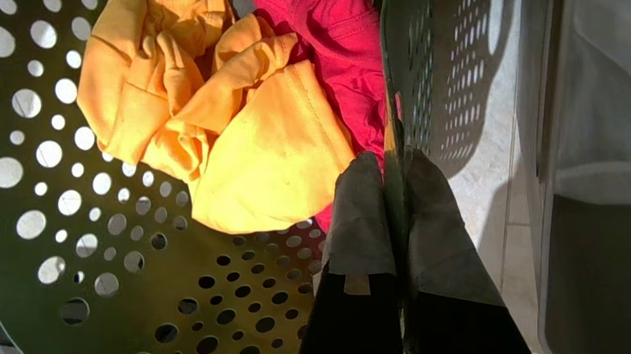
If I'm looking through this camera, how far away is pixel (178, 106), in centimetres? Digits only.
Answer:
33.5
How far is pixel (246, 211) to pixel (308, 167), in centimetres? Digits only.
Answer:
6.9
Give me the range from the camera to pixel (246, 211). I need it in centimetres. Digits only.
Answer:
35.9
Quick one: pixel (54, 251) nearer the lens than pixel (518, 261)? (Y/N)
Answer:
Y
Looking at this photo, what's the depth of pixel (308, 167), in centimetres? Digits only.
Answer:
33.3
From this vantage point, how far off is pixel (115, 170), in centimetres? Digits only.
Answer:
34.9
